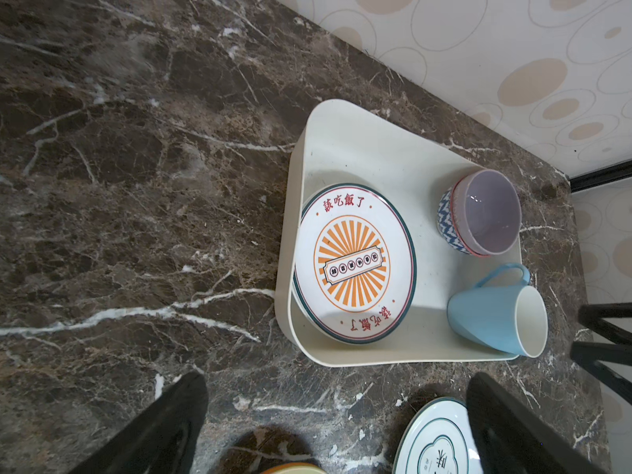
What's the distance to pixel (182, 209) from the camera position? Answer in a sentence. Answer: The distance between the lens and pixel (182, 209) is 27.8 centimetres.
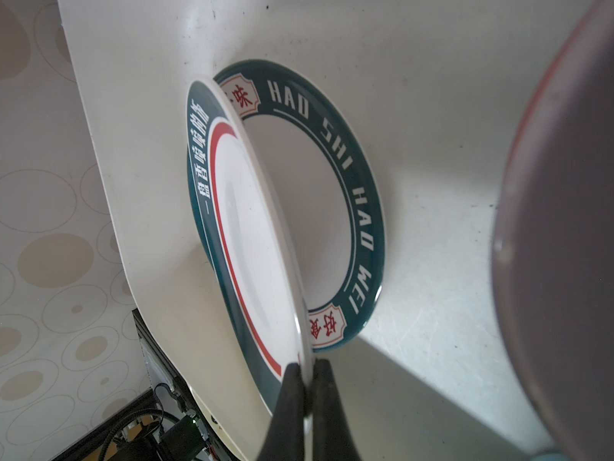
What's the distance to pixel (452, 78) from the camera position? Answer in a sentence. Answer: The distance between the lens and pixel (452, 78) is 9.6 centimetres.
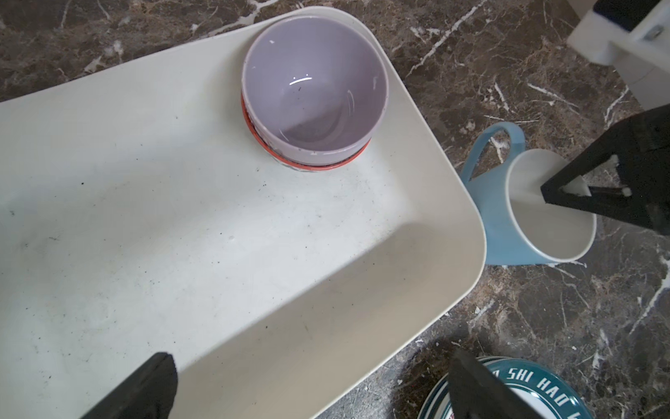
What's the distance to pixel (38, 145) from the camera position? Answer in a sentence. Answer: The distance between the lens and pixel (38, 145) is 19.0 centimetres.
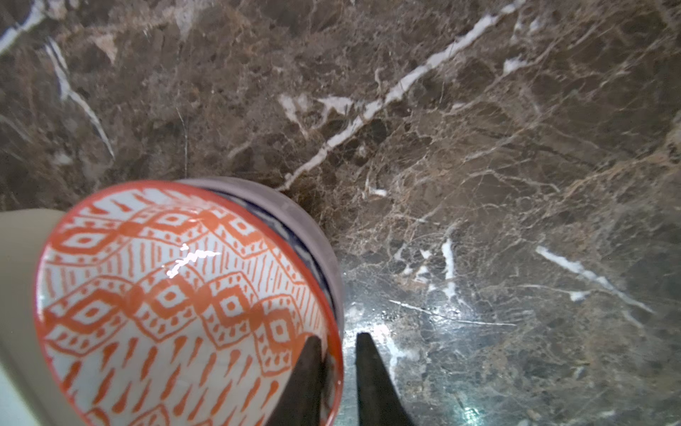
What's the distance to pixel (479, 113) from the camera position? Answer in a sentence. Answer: The distance between the lens and pixel (479, 113) is 13.5 centimetres.
